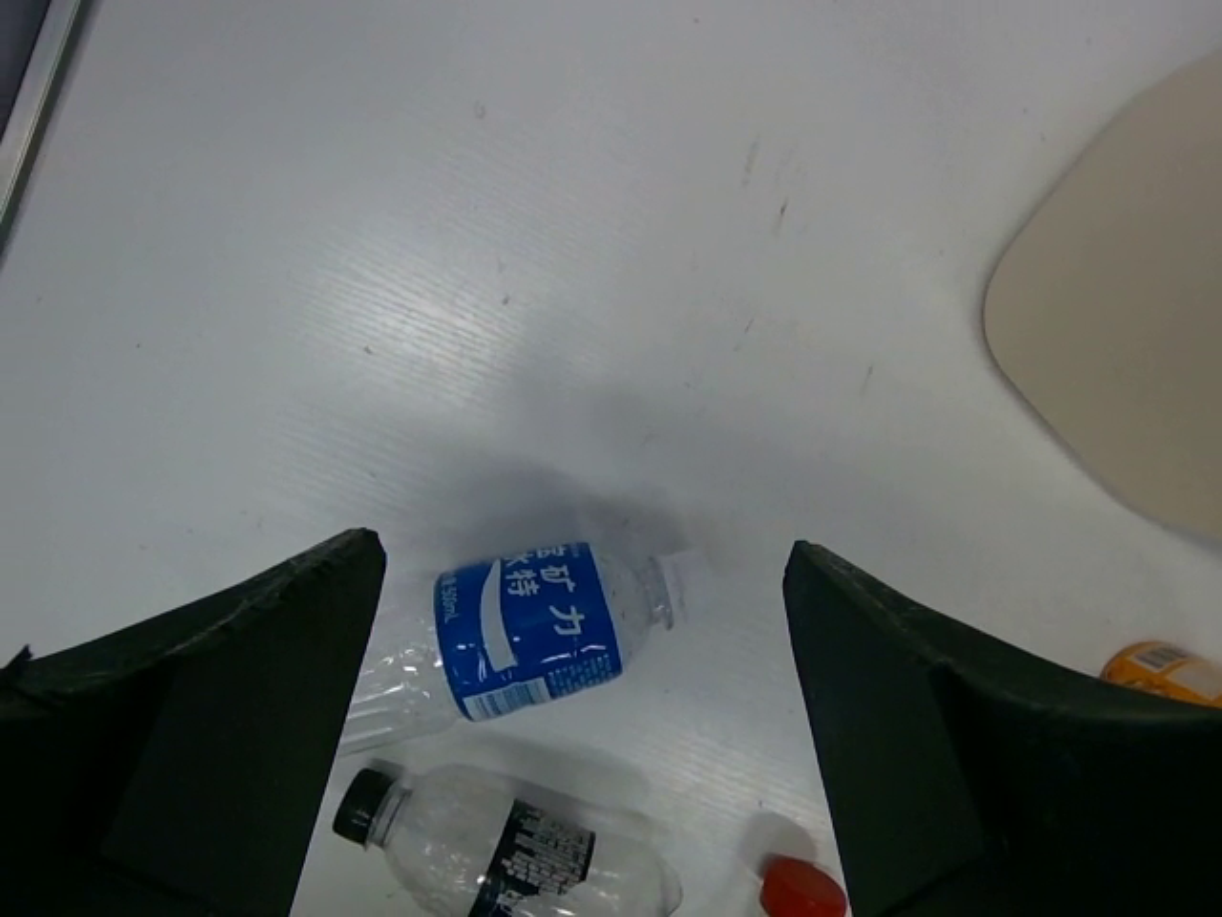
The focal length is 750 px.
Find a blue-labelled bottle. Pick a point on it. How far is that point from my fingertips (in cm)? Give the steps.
Where the fingertips would meet: pixel (579, 549), depth ≈ 14.9 cm
Blue-labelled bottle: pixel (527, 629), depth ≈ 29.1 cm
Ahead = object depth − fingertip depth = 29.1 − 14.9 = 14.2 cm
Right of the fingertips ≈ -2.6 cm
Down from the fingertips ≈ 4.7 cm
Distance = √(ahead² + right² + down²) = √(14.2² + (-2.6)² + 4.7²) = 15.2 cm
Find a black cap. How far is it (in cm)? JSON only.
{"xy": [371, 784], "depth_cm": 34.1}
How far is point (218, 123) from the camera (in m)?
0.310
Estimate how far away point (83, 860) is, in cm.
6.9
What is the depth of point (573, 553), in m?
0.312
